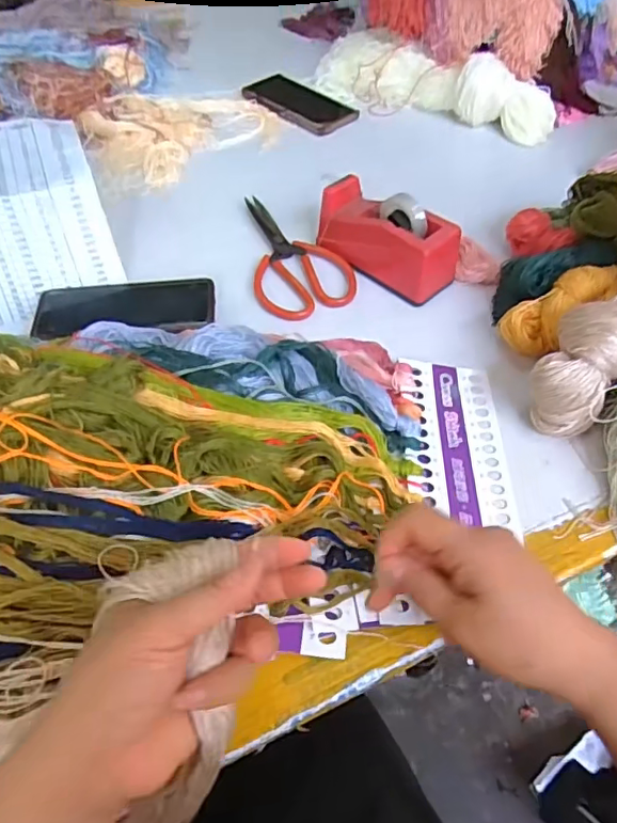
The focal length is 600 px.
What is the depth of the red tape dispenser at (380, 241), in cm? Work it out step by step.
Opposite edges: (320, 208), (456, 273)
Physical size ≈ 15.4 cm
Size in pixels = √((456 − 320)² + (273 − 208)²) = 151 px
Distance = focal length × physical size ÷ size in pixels = 600 × 15.4 ÷ 151 = 61.2 cm
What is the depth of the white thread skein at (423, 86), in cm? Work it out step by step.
Opposite edges: (320, 60), (557, 114)
Physical size ≈ 33.6 cm
Size in pixels = √((557 − 320)² + (114 − 60)²) = 243 px
Distance = focal length × physical size ÷ size in pixels = 600 × 33.6 ÷ 243 = 83.0 cm
